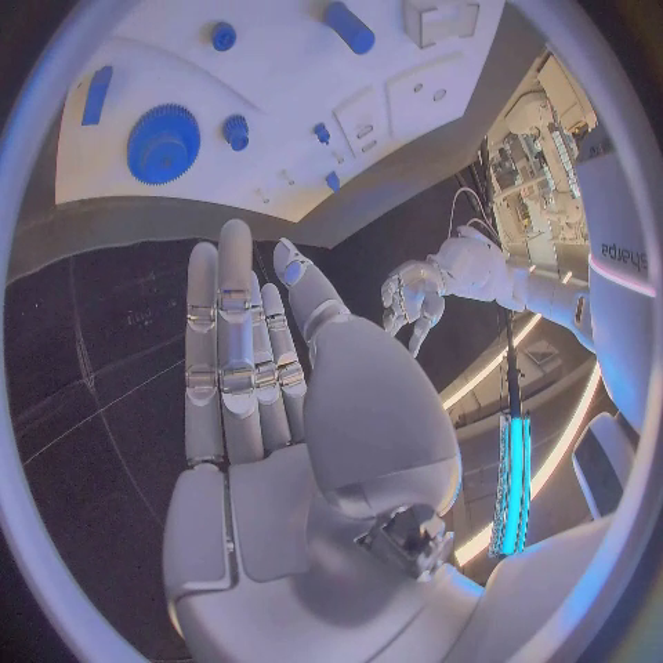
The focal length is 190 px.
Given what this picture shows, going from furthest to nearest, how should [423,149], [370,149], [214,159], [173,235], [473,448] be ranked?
[473,448] → [423,149] → [370,149] → [173,235] → [214,159]

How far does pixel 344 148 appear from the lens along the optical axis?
0.226m

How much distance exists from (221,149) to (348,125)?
14.8 cm

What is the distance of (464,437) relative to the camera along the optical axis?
228.8 cm

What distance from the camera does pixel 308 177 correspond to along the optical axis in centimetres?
25.9

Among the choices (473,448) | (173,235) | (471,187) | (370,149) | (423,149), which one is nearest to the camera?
(173,235)

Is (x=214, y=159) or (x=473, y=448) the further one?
(x=473, y=448)

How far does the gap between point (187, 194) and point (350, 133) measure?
20.5 cm

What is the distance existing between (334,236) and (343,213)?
0.189 m

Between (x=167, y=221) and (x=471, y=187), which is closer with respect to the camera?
(x=167, y=221)

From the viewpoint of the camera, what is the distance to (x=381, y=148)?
0.249m

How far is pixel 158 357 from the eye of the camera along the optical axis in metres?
0.503

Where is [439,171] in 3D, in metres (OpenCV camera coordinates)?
(0.365, -0.408, 0.448)

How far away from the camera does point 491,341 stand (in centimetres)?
119.5

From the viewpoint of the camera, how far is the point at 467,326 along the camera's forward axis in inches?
45.31

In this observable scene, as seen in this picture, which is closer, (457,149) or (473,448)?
(457,149)

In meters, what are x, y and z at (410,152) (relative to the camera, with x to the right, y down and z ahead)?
(0.177, -0.298, 0.297)

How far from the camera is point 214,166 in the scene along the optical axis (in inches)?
5.68

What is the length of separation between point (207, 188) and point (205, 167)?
0.031m

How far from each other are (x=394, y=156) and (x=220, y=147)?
0.321 meters

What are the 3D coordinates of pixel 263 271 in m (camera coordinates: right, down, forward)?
(-0.293, -0.225, 0.831)

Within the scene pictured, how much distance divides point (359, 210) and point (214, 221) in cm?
43.9

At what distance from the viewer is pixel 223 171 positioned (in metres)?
0.158
